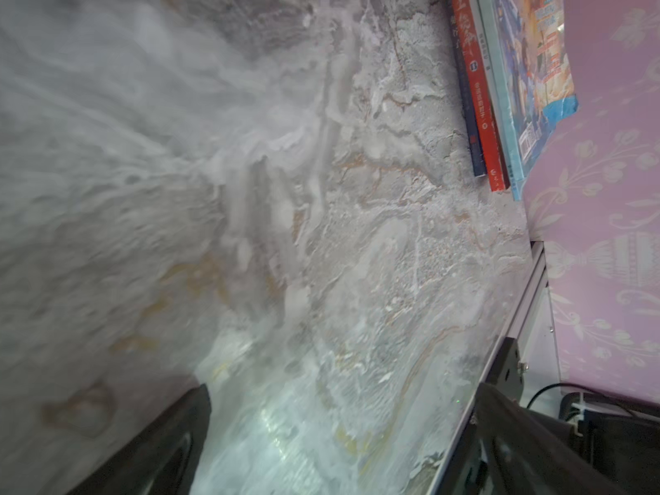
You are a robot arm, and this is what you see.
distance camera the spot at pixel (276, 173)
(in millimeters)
~122 mm
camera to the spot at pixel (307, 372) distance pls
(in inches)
~5.1 in
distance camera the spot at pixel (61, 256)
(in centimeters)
~7.8 cm
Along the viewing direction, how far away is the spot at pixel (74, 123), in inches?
~3.2 in
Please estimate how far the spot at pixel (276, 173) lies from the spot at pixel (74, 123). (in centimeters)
~6.4 cm
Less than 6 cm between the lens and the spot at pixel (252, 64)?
no
